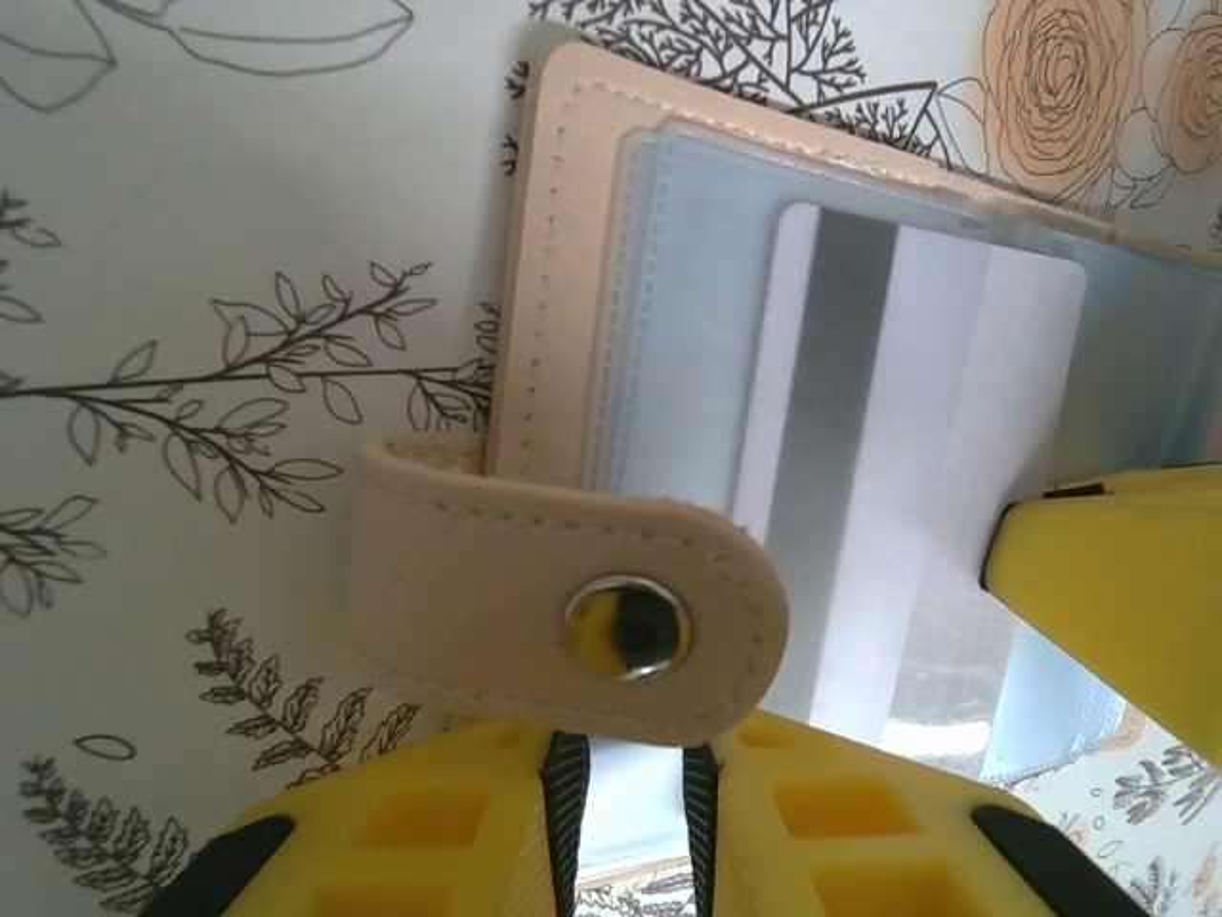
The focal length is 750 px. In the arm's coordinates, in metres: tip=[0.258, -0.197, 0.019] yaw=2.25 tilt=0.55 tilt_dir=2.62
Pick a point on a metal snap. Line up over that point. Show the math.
Metal snap: pixel (629, 629)
Spot straight below the gripper: (615, 715)
Offset right in the picture ≈ -0.015 m
Offset up in the picture ≈ 0.030 m
Picture right, in the arm's axes = (cos(yaw), sin(yaw)) = (cos(2.25), sin(2.25)) = (-0.628, 0.778)
Picture up, in the arm's axes = (-sin(yaw), cos(yaw)) = (-0.778, -0.628)
Move = offset right · picture right + offset up · picture up = -0.015 · (-0.628, 0.778) + 0.030 · (-0.778, -0.628) = (-0.014, -0.031) m
New position = tip + move = (0.258, -0.197) + (-0.014, -0.031) = (0.244, -0.228) m
Distance to move = √((-0.014)² + (-0.031)²) = 0.034 m
Already lined up (within 0.02 m)? 0.034 ≥ 0.02, so no
